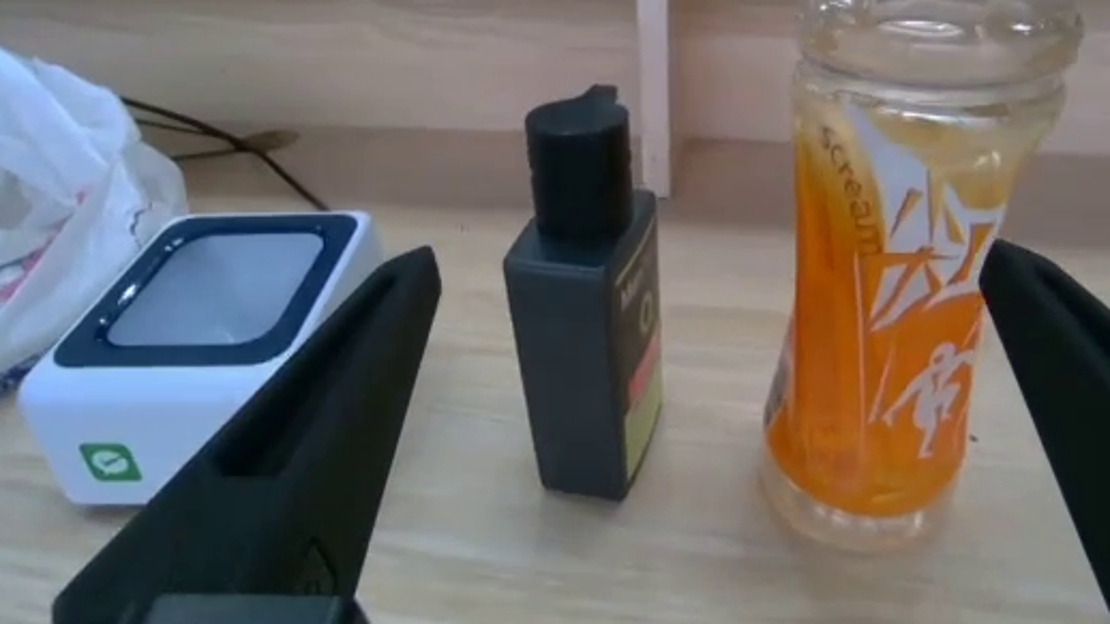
distance camera the black bottle located at (583, 254)
Report lengths in cm. Leave out the unit.
=> 21.7
the round black cap located at (573, 127), width
Report lengths in cm. Leave out the unit.
=> 2.9
Can you tell how far the round black cap located at (573, 127) is from the camera, in cm? Leave out the unit.
=> 20.4
Please tell me how long the round black cap located at (573, 127) is. Report lengths in cm. Leave out the unit.
=> 4.3
